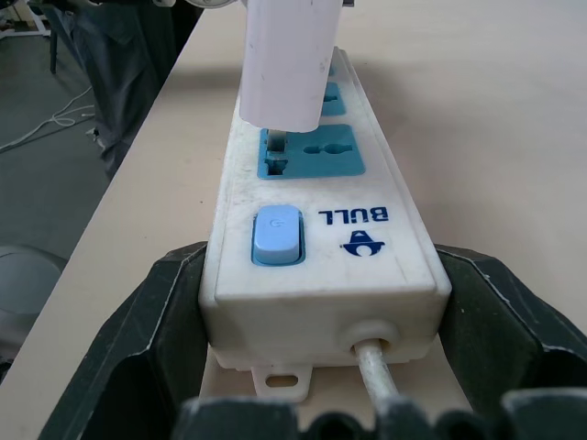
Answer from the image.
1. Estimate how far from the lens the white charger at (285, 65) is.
3.4 in.
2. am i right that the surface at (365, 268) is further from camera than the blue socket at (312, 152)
Nope.
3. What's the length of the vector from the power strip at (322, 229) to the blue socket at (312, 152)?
1.4 in.
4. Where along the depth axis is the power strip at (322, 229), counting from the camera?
3.5 in.
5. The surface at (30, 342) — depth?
4.6 in.
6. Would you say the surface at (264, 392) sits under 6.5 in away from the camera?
Yep.
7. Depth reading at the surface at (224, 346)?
3.3 in.
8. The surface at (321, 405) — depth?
3.9 in.
